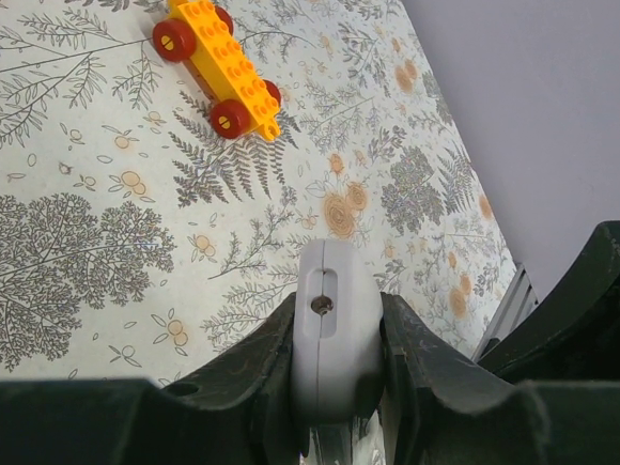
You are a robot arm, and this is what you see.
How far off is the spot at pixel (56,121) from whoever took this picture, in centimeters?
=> About 27.5 cm.
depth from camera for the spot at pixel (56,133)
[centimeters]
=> About 27.3 cm.
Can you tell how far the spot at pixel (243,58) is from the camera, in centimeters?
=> About 35.7 cm.
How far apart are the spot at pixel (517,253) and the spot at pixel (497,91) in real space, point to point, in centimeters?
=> About 26.8 cm.
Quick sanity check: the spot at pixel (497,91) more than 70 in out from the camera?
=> No.
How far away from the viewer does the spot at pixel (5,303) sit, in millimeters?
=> About 233 mm.
